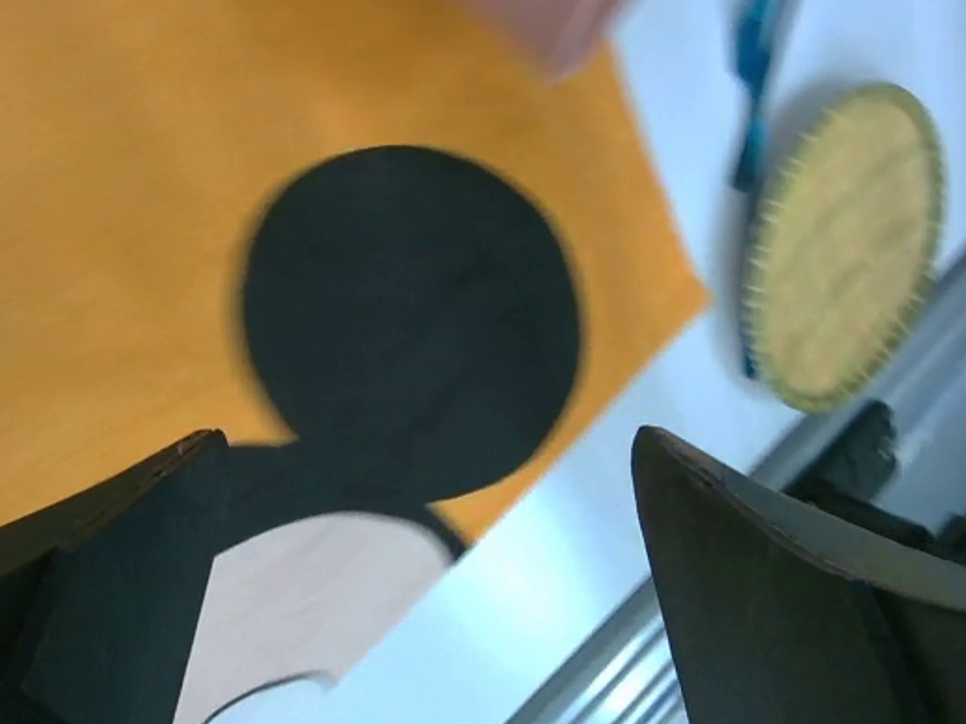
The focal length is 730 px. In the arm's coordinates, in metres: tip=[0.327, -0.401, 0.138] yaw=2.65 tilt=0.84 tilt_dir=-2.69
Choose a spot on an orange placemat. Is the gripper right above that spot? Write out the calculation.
Orange placemat: at (71, 95)
Spot straight below the gripper: (246, 347)
Gap right in the picture: about -0.046 m
Gap up in the picture: about 0.078 m
Picture right, in the arm's axes = (cos(yaw), sin(yaw)) = (cos(2.65), sin(2.65)) = (-0.882, 0.472)
Picture up, in the arm's axes = (-sin(yaw), cos(yaw)) = (-0.472, -0.882)
Move = gap right * picture right + gap up * picture up = -0.046 * (-0.882, 0.472) + 0.078 * (-0.472, -0.882) = (0.004, -0.091) m
Target = tip + move = (0.327, -0.401) + (0.004, -0.091) = (0.331, -0.492) m
Distance to move = sqrt(0.004^2 + (-0.091)^2) = 0.091 m
Lined up (within 0.02 m)? 0.091 >= 0.02, so no
